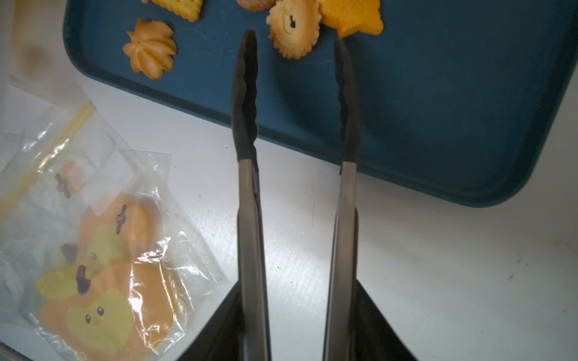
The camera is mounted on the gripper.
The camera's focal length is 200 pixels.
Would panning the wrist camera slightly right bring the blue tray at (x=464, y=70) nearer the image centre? yes
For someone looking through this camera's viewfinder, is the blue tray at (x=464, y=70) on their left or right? right
